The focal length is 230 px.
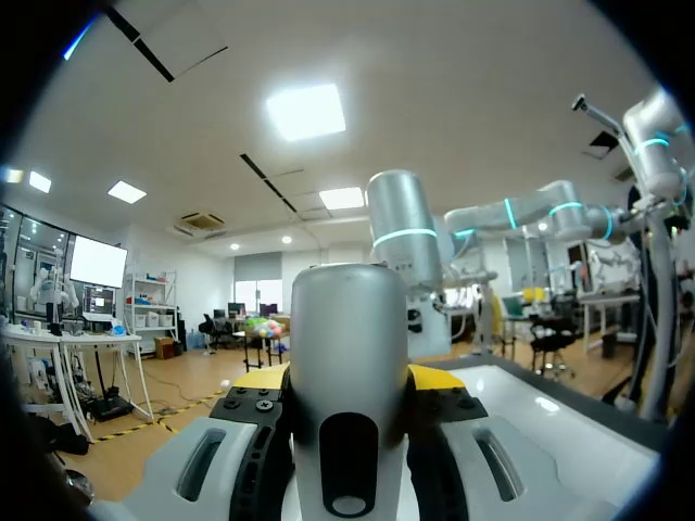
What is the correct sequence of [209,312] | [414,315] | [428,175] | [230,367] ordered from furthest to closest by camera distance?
[209,312] → [230,367] → [428,175] → [414,315]

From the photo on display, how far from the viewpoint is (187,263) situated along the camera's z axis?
14.049 ft

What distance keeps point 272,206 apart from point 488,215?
3433 millimetres

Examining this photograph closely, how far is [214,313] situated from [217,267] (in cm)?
118.9

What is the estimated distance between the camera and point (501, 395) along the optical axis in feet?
1.253

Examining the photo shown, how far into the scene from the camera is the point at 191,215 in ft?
10.585

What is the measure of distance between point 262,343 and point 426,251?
4.683 m

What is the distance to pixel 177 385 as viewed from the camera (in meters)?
1.930

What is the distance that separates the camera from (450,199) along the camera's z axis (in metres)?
3.482

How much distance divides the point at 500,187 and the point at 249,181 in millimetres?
3761

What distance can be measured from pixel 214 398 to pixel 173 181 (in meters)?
2.721

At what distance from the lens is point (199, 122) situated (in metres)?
1.447

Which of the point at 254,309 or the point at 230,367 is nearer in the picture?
the point at 230,367

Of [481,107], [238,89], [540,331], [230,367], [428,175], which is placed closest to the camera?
[238,89]

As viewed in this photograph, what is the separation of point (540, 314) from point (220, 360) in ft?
15.527

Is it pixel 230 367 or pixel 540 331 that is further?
pixel 230 367

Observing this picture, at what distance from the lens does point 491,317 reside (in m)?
1.986

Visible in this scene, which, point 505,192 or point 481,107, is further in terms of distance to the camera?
point 505,192

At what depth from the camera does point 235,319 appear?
467.6cm

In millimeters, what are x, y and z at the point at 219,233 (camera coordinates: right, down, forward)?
(-2835, -736, 4292)

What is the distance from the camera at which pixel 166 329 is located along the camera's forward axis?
3338 millimetres

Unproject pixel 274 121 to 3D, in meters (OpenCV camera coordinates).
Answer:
(-0.726, -1.362, 1.718)

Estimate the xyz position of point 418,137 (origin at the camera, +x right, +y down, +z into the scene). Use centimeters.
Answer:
(70.1, -139.9, 209.8)
